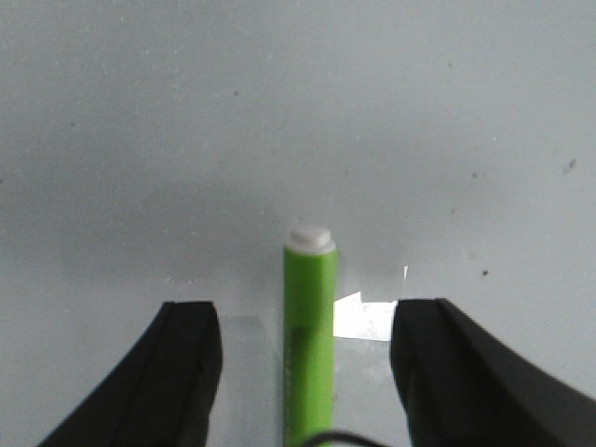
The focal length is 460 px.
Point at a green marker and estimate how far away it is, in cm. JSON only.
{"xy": [311, 250], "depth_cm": 13.8}
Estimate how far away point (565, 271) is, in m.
0.154
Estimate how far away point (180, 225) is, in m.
0.145
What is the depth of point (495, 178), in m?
0.146
